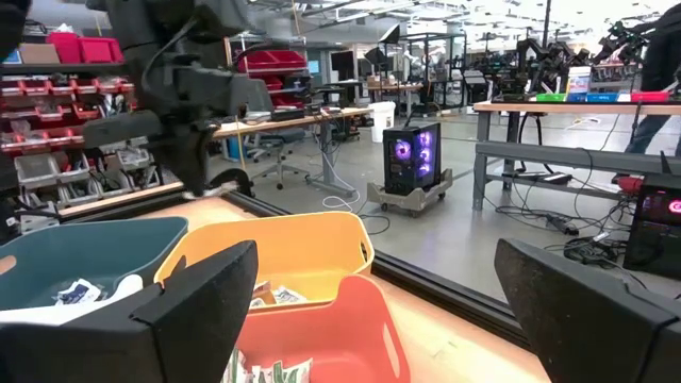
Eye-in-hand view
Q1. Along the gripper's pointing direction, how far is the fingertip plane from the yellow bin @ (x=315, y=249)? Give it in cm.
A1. 29.5 cm

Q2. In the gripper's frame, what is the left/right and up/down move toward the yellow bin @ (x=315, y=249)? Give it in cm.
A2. 4.4 cm to the left; 16.9 cm down

